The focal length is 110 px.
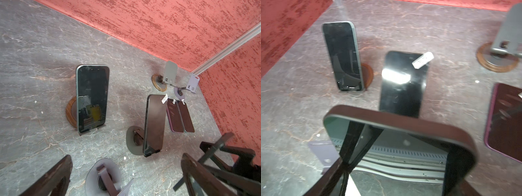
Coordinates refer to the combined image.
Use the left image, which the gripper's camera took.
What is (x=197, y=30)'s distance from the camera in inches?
23.32

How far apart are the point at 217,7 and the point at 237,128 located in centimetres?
60.1

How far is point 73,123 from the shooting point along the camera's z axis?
27.0 cm

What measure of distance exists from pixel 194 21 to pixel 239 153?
0.58 metres

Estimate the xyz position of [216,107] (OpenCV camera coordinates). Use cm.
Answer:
(56.7, 6.2, 75.3)

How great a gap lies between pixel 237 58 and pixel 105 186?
93.2 cm

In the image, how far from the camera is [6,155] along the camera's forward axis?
19.3 cm

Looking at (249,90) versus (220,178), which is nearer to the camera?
(220,178)

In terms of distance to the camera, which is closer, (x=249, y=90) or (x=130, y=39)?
(x=130, y=39)

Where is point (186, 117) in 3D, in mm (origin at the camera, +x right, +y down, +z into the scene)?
(266, 85, 534)

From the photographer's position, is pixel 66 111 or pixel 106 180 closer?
pixel 106 180

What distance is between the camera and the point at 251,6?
52.6cm

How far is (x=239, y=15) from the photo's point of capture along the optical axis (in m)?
0.56

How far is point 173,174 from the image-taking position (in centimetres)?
36.5

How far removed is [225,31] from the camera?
2.046 ft

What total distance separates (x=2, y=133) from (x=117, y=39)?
50.4 centimetres

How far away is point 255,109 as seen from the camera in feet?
1.97
